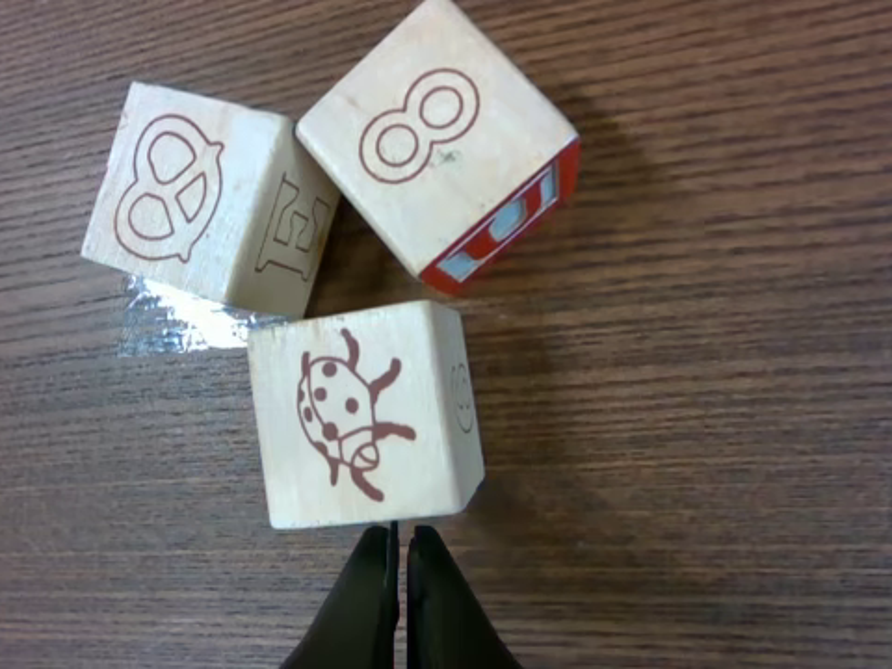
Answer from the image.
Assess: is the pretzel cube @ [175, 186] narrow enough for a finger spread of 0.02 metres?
No
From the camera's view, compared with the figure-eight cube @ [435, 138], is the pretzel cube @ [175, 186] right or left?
Left
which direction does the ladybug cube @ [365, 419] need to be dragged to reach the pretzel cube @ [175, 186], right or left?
Left
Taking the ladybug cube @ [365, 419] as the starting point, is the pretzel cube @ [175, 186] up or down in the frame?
Up
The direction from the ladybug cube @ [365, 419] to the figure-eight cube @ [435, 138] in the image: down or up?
Up
